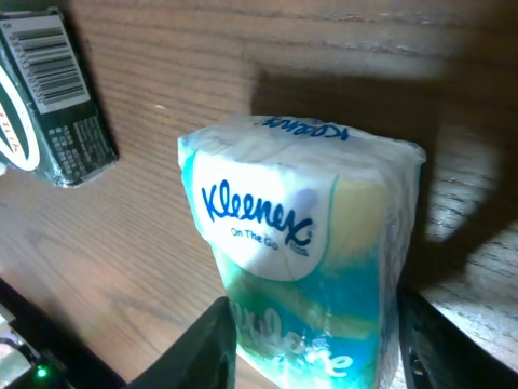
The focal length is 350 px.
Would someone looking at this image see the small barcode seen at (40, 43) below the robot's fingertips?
No.
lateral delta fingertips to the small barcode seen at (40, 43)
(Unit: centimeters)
For the small barcode seen at (40, 43): 9.1 cm to the left.
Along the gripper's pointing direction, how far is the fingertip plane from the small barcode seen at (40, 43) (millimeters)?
57 mm ahead.
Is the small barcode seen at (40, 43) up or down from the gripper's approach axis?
For pointing at the small barcode seen at (40, 43), the required vertical shift in the tool frame is up.
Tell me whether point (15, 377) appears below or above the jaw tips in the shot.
Point (15, 377) appears below the jaw tips in the shot.
